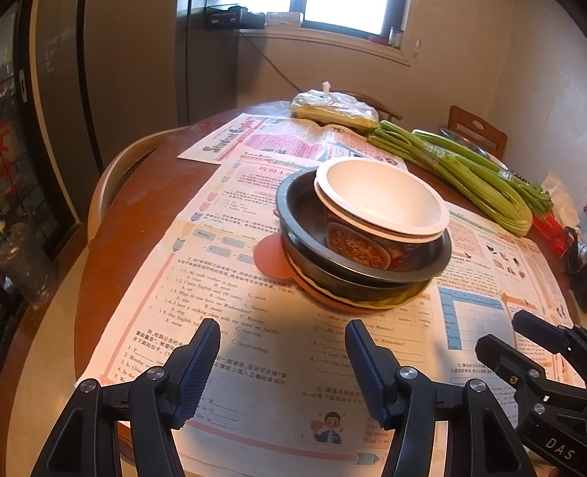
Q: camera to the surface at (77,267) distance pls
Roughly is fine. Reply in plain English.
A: 0.98 m from the camera.
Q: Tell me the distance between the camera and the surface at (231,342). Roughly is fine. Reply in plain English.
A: 0.16 m, roughly.
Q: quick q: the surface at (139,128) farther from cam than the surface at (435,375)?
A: yes
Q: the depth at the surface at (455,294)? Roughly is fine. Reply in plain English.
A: It's roughly 0.22 m from the lens.
